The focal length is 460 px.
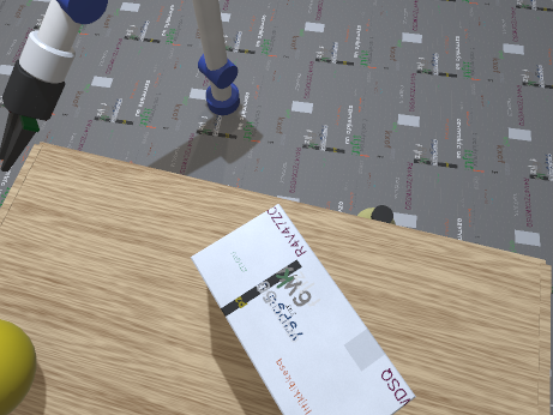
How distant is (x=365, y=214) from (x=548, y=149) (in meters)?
0.472

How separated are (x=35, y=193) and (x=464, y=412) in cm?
36.4

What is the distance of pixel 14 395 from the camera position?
0.282 m

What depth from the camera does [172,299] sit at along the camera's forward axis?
0.344 metres

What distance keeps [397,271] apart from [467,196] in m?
0.601

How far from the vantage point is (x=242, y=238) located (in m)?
0.283

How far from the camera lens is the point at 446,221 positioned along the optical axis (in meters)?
0.866

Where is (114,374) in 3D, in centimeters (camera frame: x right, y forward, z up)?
(-11.4, 32.4, -11.8)

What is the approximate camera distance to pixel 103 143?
0.921m

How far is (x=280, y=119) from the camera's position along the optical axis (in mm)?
945

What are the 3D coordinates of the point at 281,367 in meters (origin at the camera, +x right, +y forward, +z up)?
(0.002, 0.257, -0.088)

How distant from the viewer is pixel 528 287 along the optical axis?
35.0 centimetres

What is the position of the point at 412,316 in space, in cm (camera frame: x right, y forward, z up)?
(9.9, 34.2, -7.9)

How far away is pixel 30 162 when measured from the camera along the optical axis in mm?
384

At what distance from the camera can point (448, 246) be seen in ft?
1.184
